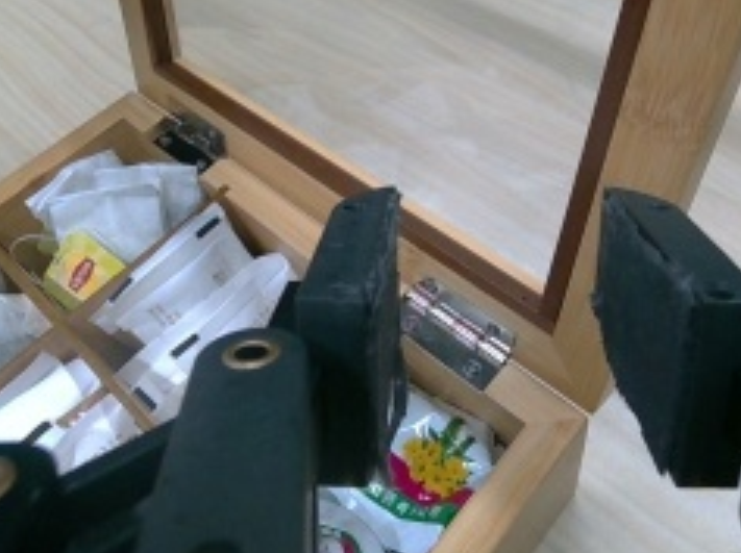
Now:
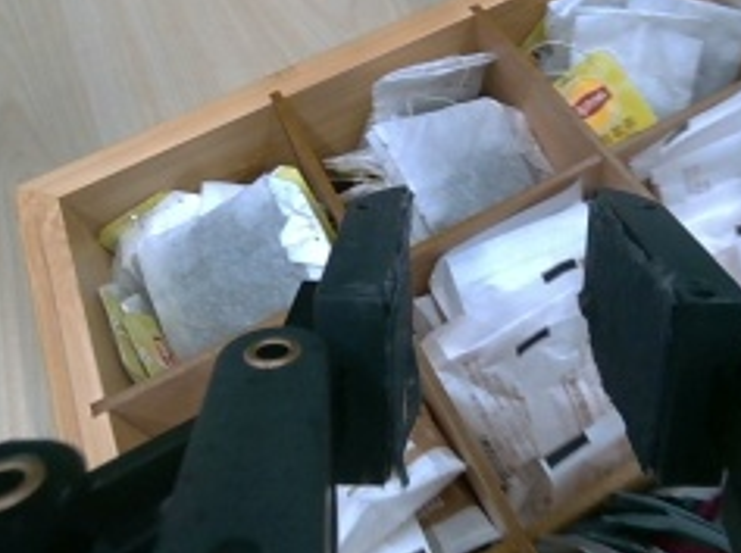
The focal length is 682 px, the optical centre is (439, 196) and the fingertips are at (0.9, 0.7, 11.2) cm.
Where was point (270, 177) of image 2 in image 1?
out of view
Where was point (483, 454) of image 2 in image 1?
out of view
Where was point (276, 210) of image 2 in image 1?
out of view
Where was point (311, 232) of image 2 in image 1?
out of view
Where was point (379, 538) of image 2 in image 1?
out of view
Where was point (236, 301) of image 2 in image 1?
out of view
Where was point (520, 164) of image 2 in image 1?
[25, 344]
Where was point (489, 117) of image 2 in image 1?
out of view
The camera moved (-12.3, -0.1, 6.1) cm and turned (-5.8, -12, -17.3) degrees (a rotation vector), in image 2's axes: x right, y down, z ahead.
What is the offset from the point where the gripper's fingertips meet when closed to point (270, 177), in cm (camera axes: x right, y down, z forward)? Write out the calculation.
Match in image 1: out of view, so can't triangulate
Depth by eye ≈ 18.2 cm
Right of the camera = (x - centre x) * depth / focal length = (270 - 439) * 18.2 / 682 = -4.5 cm
Down from the camera = (y - centre y) * depth / focal length = (177 - 196) * 18.2 / 682 = -0.5 cm
From the fingertips = (right, down, depth) - fingertips = (-4.5, -0.5, 18.2) - (0.9, 0.7, 11.2) = (-5.4, -1.2, 7.0) cm
Would the fingertips close on that exact spot? no
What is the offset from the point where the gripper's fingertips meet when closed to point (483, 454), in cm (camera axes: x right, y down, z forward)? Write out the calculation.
Match in image 1: out of view, so can't triangulate
Depth by eye ≈ 14.3 cm
Right of the camera = (x - centre x) * depth / focal length = (483 - 439) * 14.3 / 682 = 0.9 cm
Down from the camera = (y - centre y) * depth / focal length = (454 - 196) * 14.3 / 682 = 5.4 cm
From the fingertips = (right, down, depth) - fingertips = (0.9, 5.4, 14.3) - (0.9, 0.7, 11.2) = (0.0, 4.7, 3.1) cm
Would the fingertips close on that exact spot? no
